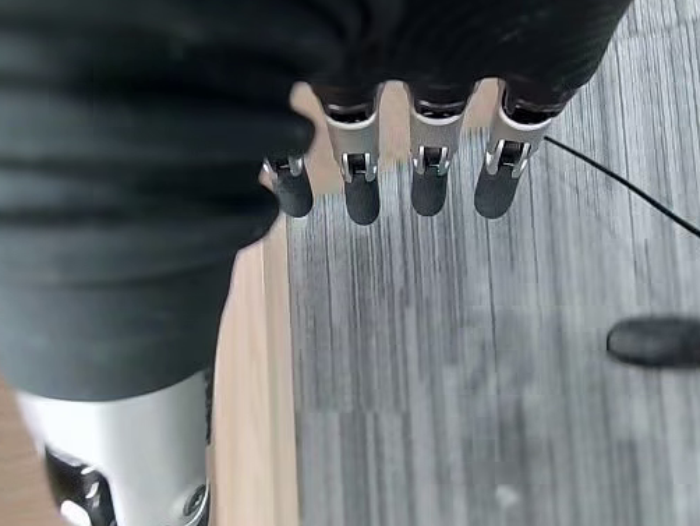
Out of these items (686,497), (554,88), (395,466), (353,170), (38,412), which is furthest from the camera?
(395,466)

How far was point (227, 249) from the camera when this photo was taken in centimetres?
6.2

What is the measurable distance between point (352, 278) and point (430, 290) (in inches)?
5.45

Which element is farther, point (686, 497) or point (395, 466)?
point (395, 466)

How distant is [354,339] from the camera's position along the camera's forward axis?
74.1 centimetres

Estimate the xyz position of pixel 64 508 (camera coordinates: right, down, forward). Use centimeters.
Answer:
(-5.0, 4.3, 7.4)

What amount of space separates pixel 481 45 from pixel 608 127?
0.640 metres

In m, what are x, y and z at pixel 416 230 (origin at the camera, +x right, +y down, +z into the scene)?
(0.106, -0.050, 0.712)

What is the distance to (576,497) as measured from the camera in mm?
574

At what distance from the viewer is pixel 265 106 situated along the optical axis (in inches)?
2.27

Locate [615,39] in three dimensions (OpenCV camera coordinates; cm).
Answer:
(35.1, -29.3, 62.3)

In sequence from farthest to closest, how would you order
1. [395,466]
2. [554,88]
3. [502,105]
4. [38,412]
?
[395,466] → [502,105] → [554,88] → [38,412]

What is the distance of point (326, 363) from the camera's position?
0.761 metres

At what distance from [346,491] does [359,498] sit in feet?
0.080

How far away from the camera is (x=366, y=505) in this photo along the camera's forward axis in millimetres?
702

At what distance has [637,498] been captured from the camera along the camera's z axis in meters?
0.546

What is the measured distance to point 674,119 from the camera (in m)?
0.585

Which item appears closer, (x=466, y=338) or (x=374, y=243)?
(x=466, y=338)

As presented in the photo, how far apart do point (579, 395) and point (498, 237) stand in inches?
9.56

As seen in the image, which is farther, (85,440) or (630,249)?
(630,249)

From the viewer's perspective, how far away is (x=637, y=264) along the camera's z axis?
580 millimetres

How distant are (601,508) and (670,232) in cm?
36.7
